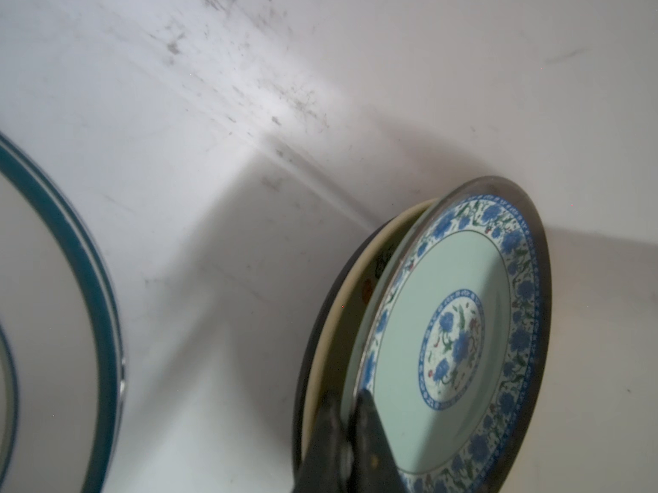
Question: At what distance from the camera does the spot at 198,86 appear? Roughly is fine. Answer in a sentence.
Answer: It's roughly 123 millimetres from the lens.

Question: How far is the spot at 198,86 away from the spot at 331,41? Roughly is fine. Tell me briefly.
Answer: Looks like 58 millimetres.

Question: is the spot at 496,426 closer than 300 millimetres to the camera
Answer: Yes.

Question: I want to know how far the spot at 100,86 is from the camera. Roughly is fine. Answer in a sentence.
Answer: That's 111 millimetres.

Question: Could you tell me how far apart the spot at 318,241 and the spot at 100,86 really are? Roughly is fine. Tell me briefly.
Answer: Approximately 101 millimetres.

